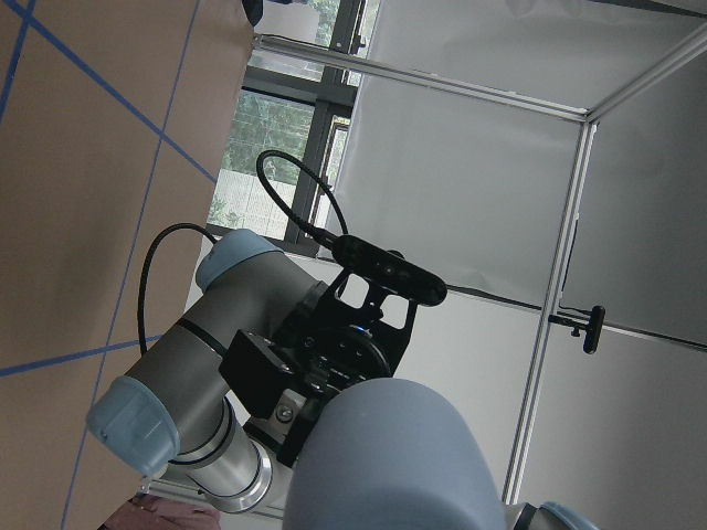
How far from the camera would you say the spot at x=371, y=67 is in meters? Reply in plain English.
The distance between the lens and the spot at x=371, y=67 is 1.31 m.
What distance separates the spot at x=240, y=346 from the spot at x=10, y=349 in meters? Reply in plain English.
The direct distance between the spot at x=240, y=346 and the spot at x=10, y=349 works out to 0.50 m.
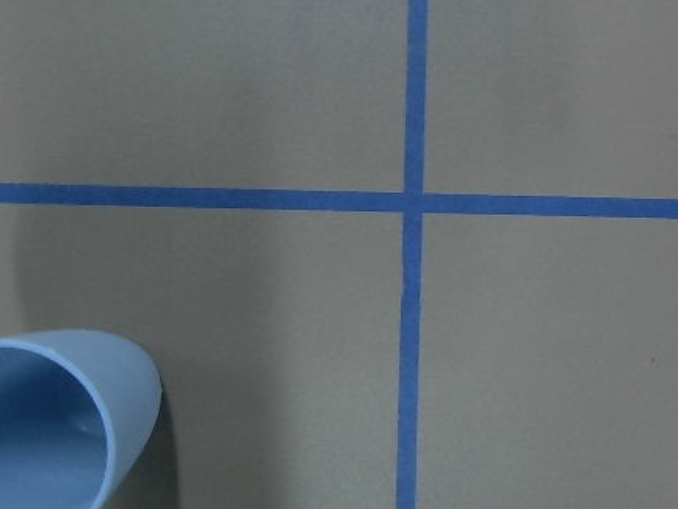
How far from the camera would you say the spot at x=38, y=320 is in meters? Reply in plain English.
The distance between the lens and the spot at x=38, y=320 is 0.37 m.
What distance separates the spot at x=52, y=440 from the spot at x=674, y=268 in meters? Reply in plain English.
The direct distance between the spot at x=52, y=440 and the spot at x=674, y=268 works out to 0.32 m.
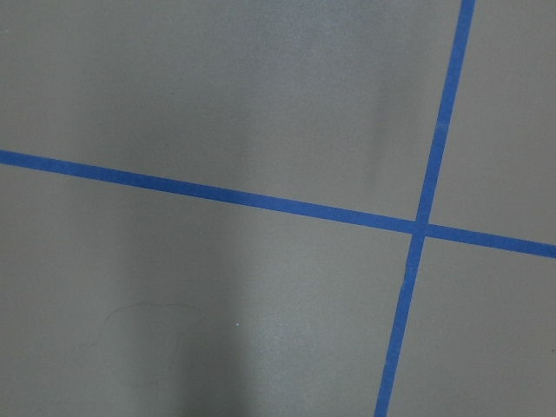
How far from the camera would you say the spot at x=499, y=226 is in meters? Reply in plain English.
The distance between the lens and the spot at x=499, y=226 is 0.31 m.
What distance separates the spot at x=499, y=226 from the spot at x=144, y=129 in meters? Reply in plain English.
The direct distance between the spot at x=499, y=226 and the spot at x=144, y=129 works out to 0.28 m.
